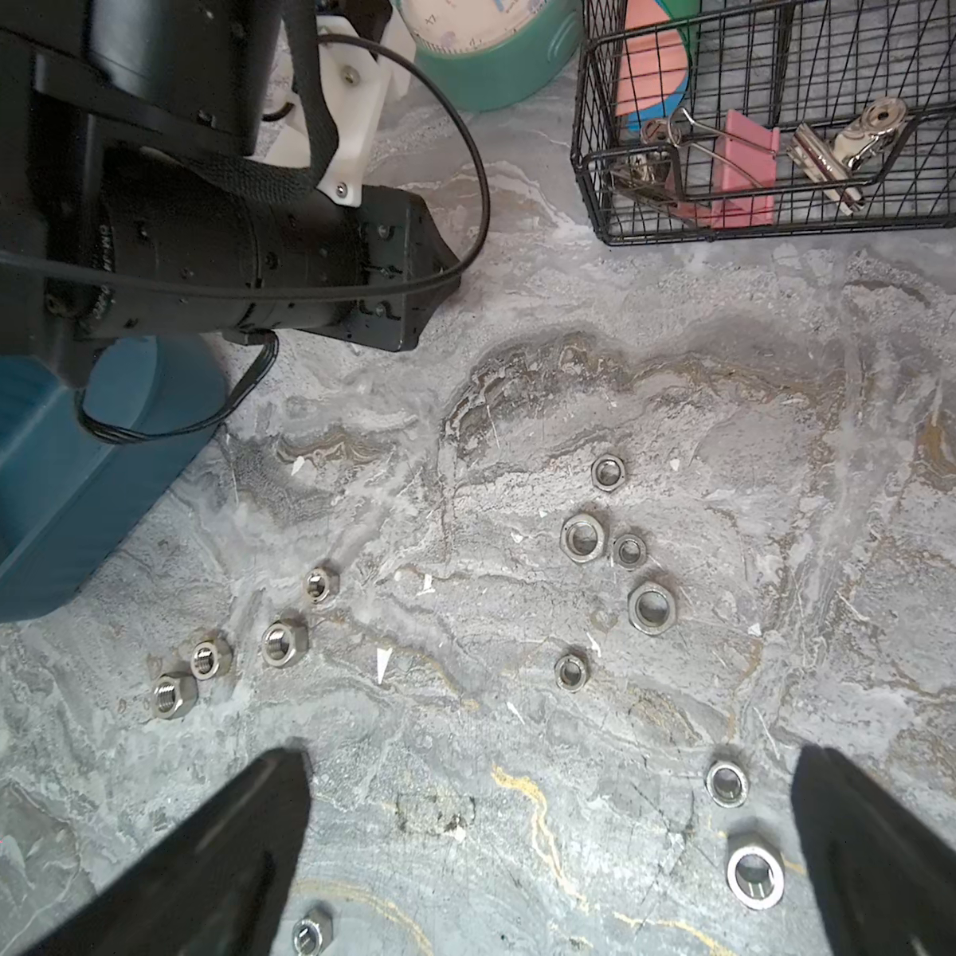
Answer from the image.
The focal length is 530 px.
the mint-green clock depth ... 13 inches
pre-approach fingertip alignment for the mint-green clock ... Left by 2 inches, up by 6 inches
